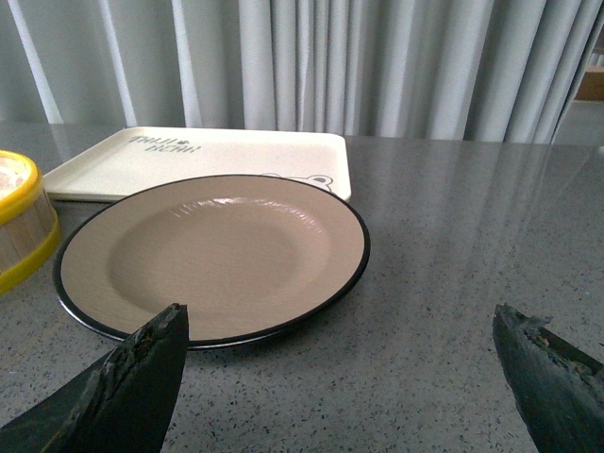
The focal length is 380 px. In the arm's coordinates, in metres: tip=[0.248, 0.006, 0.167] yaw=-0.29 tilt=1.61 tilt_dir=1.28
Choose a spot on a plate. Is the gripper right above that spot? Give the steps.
Plate: pixel (257, 252)
Where the gripper would land: below the picture
Error right in the picture ≈ -0.048 m
Error up in the picture ≈ 0.195 m
Picture right, in the arm's axes = (cos(yaw), sin(yaw)) = (cos(-0.29), sin(-0.29)) = (0.958, -0.286)
Picture up, in the arm's axes = (-sin(yaw), cos(yaw)) = (0.286, 0.958)
Move = error right × picture right + error up × picture up = -0.048 × (0.958, -0.286) + 0.195 × (0.286, 0.958) = (0.010, 0.201) m
Target = tip + move = (0.248, 0.006) + (0.010, 0.201) = (0.258, 0.207) m
Distance to move = √(0.010² + 0.201²) = 0.201 m
Lined up (within 0.02 m)? 0.201 ≥ 0.02, so no
